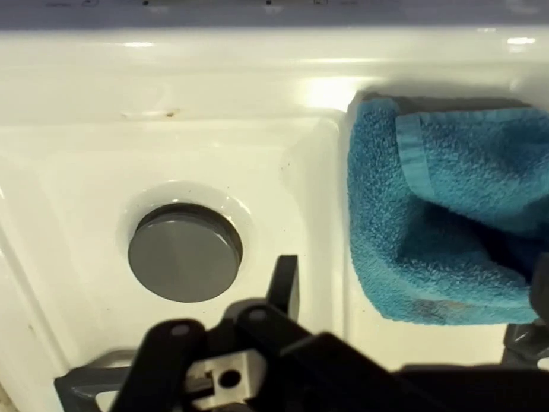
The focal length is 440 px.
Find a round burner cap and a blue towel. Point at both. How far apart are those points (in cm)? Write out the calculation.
Round burner cap: at (186, 246), depth ≈ 31.8 cm
Blue towel: at (484, 190), depth ≈ 24.5 cm
Offset in the image plane ≈ 19.6 cm
Depth offset = 31.8 - 24.5 = 7.3 cm
Distance = sqrt(offset in the image plane^2 + depth offset^2) = sqrt(19.6^2 + 7.3^2) = 20.9 cm
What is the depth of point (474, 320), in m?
0.309
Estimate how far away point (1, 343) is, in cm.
35.7
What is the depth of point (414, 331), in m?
0.399
